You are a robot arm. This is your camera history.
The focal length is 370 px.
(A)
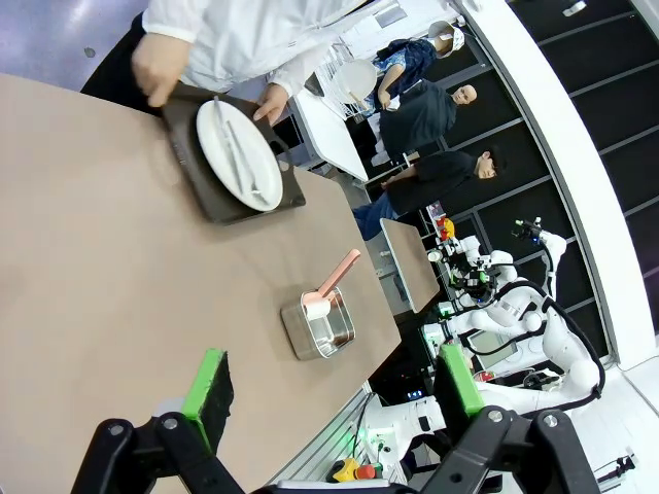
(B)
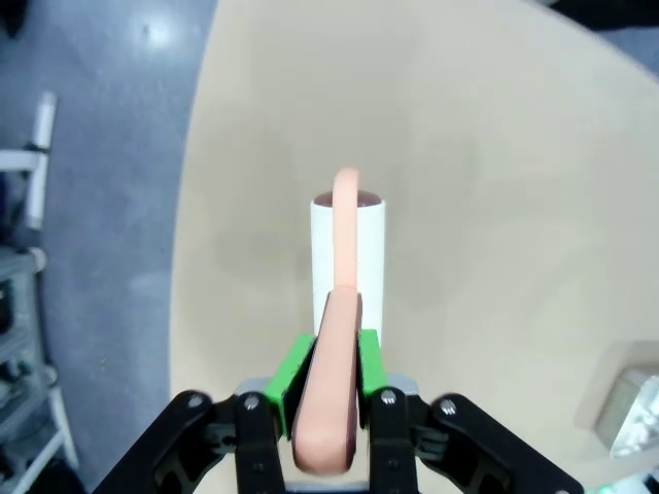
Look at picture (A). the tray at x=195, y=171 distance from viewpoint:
23in.
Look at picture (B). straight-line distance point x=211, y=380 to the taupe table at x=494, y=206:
12in.
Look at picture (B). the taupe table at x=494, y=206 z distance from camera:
12in.
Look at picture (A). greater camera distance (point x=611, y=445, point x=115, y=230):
Point x=611, y=445.
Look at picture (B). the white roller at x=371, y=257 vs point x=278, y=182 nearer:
The white roller at x=371, y=257.
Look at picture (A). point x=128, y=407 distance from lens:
13in.
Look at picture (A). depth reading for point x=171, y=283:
18in.
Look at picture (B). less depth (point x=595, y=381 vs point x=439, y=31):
Point x=439, y=31.
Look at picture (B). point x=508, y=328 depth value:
13in.
